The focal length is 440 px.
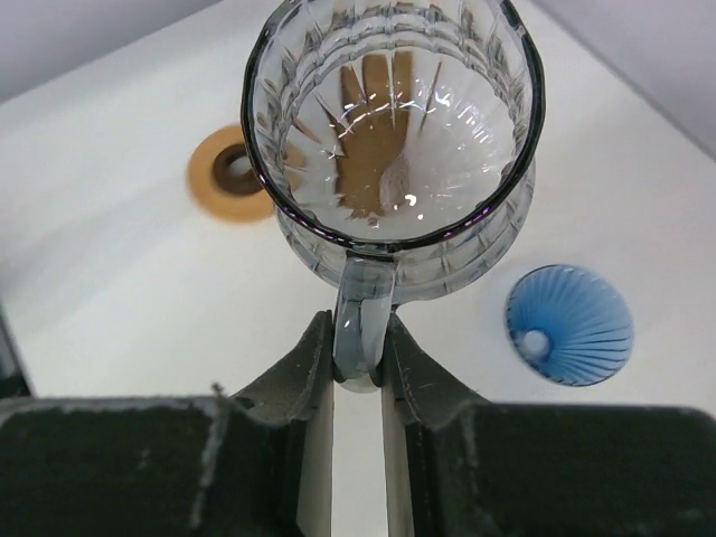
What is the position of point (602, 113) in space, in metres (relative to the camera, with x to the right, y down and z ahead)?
(0.271, -0.179, 0.490)

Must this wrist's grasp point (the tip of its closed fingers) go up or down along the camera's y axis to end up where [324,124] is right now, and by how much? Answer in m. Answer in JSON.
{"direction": "up", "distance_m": 0.072}

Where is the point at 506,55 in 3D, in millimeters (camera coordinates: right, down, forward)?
(45, -68, 137)

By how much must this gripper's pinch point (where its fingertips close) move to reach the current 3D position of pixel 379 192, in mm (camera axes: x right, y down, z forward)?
(8, -47, 21)

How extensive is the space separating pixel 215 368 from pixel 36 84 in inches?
17.78

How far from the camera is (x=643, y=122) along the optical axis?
0.49 metres

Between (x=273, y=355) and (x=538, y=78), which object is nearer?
(x=538, y=78)

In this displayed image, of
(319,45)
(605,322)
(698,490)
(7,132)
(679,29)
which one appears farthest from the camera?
(7,132)

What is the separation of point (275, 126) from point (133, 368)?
34.1cm

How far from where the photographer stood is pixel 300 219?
125 millimetres

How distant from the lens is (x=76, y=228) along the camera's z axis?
0.45m

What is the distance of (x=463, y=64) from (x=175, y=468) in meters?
0.16

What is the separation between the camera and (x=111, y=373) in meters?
0.40

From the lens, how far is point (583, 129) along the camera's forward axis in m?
0.48

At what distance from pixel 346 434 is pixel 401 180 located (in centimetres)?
27.1

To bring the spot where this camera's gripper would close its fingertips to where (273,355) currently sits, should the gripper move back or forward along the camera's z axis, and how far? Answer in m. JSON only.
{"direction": "forward", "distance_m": 0.252}

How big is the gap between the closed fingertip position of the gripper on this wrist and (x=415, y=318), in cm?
26.8

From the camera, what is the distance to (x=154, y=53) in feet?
1.75

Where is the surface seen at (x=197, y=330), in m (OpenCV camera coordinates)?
(-0.156, 0.056, 0.411)

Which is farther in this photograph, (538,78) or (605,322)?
(605,322)

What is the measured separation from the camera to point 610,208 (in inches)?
17.69

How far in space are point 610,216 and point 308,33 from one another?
40.9 cm

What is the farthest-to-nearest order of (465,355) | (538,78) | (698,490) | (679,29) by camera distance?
1. (679,29)
2. (465,355)
3. (538,78)
4. (698,490)

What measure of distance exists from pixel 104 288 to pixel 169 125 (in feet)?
0.65

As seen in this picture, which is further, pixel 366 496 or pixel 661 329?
pixel 661 329

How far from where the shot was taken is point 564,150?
474 mm

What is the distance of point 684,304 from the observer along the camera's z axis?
16.24 inches
